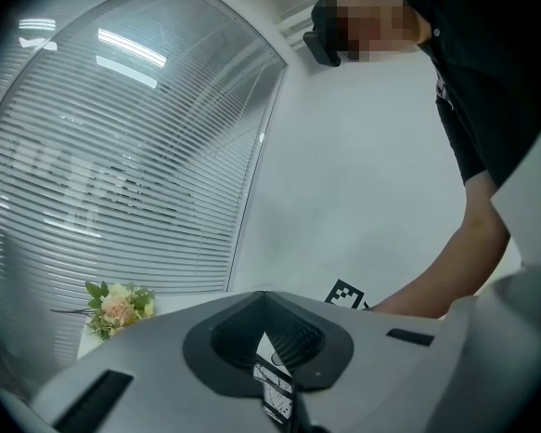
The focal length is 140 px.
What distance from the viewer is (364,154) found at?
1.933ft

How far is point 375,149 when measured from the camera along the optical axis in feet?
1.86

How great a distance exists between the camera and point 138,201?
1.139ft

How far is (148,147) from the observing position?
34.9 cm

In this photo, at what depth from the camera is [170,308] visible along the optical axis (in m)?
0.33

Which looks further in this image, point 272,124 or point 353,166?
point 272,124

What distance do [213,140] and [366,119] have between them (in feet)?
2.62

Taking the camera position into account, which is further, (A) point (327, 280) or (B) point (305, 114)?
(B) point (305, 114)

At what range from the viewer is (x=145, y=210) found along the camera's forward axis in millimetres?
365

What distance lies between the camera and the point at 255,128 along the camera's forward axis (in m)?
0.70

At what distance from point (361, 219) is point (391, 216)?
0.428 feet

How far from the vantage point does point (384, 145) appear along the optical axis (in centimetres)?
54.4

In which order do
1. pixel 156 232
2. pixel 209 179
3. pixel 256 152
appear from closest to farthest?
pixel 156 232
pixel 209 179
pixel 256 152

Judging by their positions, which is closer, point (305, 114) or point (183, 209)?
point (183, 209)

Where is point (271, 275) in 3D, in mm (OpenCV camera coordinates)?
(5, 297, 669)

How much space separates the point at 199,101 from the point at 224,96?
0.14m

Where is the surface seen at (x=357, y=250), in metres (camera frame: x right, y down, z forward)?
(0.380, 0.145, 0.542)

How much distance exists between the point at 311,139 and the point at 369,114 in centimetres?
38.7

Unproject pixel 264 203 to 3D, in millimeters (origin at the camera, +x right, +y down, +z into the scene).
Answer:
(-35, -73, 748)

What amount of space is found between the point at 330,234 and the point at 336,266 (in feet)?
0.48

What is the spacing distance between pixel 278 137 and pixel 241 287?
878mm

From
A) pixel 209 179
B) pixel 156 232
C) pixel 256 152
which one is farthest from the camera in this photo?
pixel 256 152

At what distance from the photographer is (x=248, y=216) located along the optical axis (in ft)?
2.31
